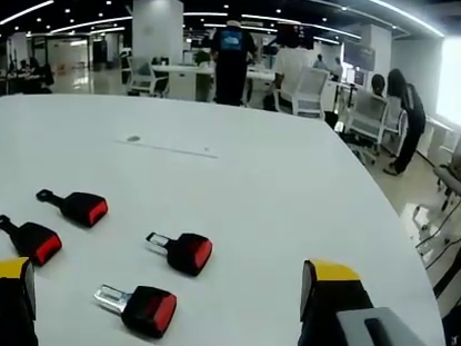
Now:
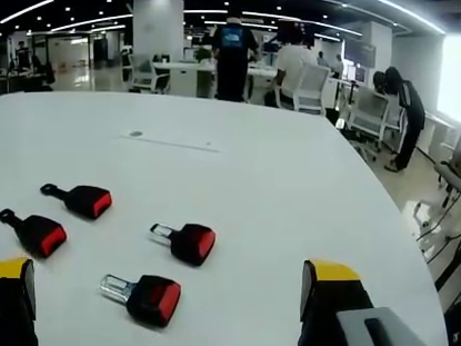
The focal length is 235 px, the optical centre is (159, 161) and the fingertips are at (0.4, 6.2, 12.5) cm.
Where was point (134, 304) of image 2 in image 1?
[129, 315]
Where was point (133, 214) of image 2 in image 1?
[130, 221]
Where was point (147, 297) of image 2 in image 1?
[142, 308]
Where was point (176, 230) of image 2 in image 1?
[172, 240]
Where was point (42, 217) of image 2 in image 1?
[38, 224]
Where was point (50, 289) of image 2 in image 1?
[47, 297]
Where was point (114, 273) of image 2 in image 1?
[110, 283]
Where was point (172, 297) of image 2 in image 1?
[168, 309]
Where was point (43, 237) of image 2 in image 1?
[39, 245]
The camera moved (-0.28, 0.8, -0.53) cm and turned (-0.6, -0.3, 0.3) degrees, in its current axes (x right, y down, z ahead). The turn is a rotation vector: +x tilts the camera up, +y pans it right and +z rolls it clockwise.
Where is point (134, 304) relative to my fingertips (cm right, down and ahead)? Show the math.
Same point in image 1: (129, 315)
Lens distortion: too large to triangulate
Depth ≈ 21.0 cm
Right of the camera ≈ -2.6 cm
Down from the camera ≈ 14.9 cm
From the fingertips = (right, down, depth) − fingertips = (-2.6, 14.9, 21.0) − (0.4, 6.2, 12.5) = (-3.0, 8.7, 8.5) cm
Is that point where the fingertips would close? no
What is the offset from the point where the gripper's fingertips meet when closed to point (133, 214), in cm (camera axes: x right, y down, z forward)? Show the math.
Same point in image 1: (130, 221)
Lens distortion: small
Without the rotation = (130, 221) rotated by (0.6, 0.3, -0.3) degrees = (132, 218)
Shift in y = 218 − 214 = 4 px, too small to triangulate
Depth ≈ 38.5 cm
Right of the camera ≈ -4.2 cm
Down from the camera ≈ 8.9 cm
From the fingertips = (right, down, depth) − fingertips = (-4.2, 8.9, 38.5) − (0.4, 6.2, 12.5) = (-4.6, 2.7, 26.0) cm
Is that point where the fingertips would close? no
